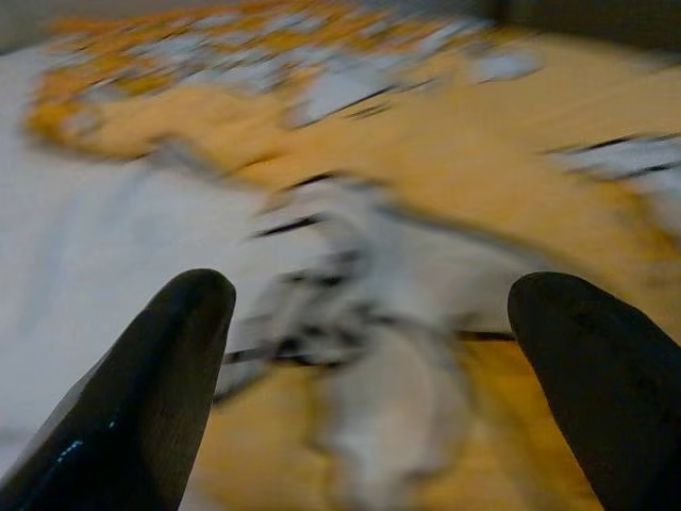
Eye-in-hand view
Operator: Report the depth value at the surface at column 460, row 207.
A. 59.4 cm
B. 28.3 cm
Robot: B.
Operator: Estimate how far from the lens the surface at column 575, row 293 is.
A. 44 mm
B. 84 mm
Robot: B.
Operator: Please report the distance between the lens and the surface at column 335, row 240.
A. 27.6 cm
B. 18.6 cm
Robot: A.
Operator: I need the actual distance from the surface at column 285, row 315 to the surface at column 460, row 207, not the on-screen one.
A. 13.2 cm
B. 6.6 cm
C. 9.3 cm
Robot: A.
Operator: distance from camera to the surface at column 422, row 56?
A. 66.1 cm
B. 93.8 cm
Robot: A.
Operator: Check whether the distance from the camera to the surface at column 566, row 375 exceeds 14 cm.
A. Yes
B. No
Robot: B.
